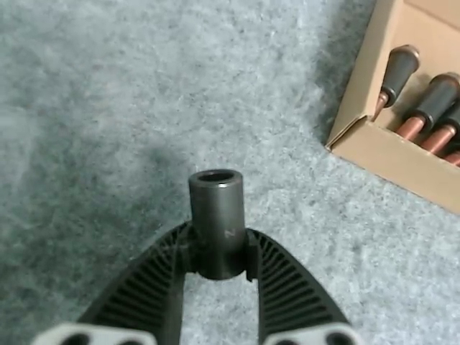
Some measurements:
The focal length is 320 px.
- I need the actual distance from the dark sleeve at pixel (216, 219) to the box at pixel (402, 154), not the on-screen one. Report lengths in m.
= 0.112
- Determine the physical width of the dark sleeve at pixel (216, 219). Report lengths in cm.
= 1.7
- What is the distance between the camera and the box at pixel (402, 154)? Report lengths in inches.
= 6.5
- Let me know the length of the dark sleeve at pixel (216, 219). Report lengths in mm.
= 37
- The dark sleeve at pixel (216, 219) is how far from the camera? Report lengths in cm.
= 10.1
